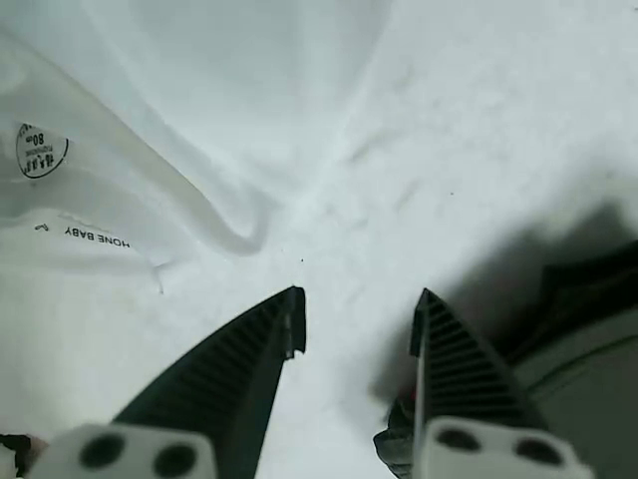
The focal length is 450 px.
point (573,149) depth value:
7 in.
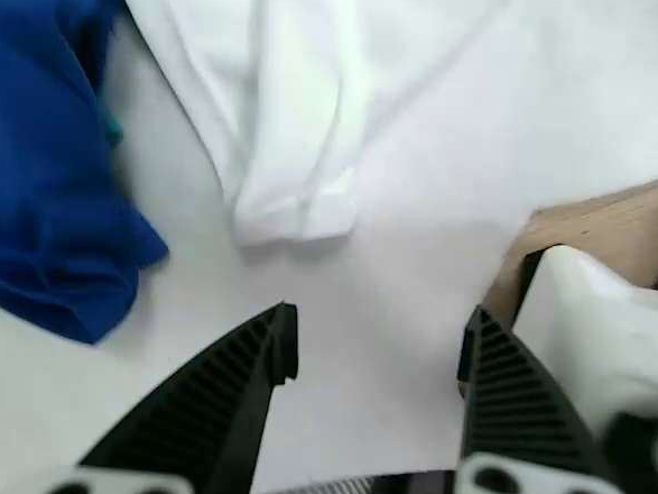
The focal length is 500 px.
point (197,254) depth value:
9 in.
